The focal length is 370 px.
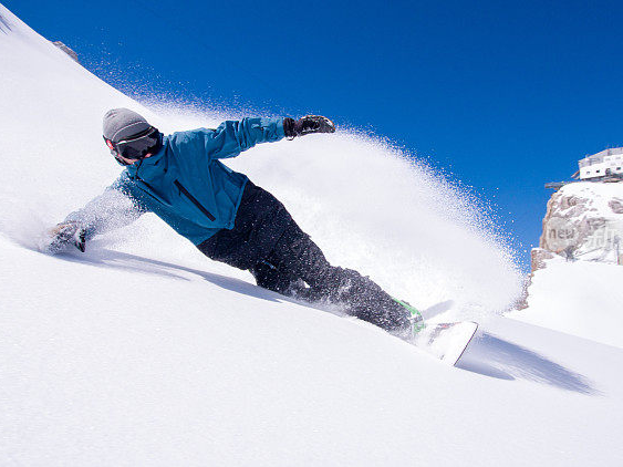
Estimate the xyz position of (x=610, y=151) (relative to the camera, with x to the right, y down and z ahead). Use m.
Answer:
(44.52, -12.30, 50.72)

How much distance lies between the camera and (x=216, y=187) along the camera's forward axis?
2.48 m

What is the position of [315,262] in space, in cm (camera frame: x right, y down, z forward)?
(4, 21, 262)

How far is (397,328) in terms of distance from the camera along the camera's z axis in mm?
2347

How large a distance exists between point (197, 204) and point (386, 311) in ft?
4.63

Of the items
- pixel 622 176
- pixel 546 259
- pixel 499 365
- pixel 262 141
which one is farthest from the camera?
pixel 622 176

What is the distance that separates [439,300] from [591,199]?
31854 mm

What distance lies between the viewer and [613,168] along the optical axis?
4874 cm

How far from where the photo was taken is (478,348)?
7.84 ft

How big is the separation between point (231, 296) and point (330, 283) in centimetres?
80

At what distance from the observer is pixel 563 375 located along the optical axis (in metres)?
2.11

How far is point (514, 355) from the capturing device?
2399 millimetres

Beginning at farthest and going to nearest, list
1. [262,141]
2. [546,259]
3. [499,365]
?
1. [546,259]
2. [262,141]
3. [499,365]

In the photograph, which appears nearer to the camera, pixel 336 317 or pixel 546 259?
pixel 336 317

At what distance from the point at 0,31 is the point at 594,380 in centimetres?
1393

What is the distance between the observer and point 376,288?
8.18 feet

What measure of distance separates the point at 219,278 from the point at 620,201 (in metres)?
33.5

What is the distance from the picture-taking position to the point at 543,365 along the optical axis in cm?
230

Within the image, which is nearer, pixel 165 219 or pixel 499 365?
pixel 499 365

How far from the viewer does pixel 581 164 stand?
5200cm

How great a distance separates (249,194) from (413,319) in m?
1.40

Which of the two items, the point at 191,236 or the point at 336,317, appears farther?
the point at 191,236

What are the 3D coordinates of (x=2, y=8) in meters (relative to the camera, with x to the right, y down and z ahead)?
(-9.99, -7.34, 13.10)
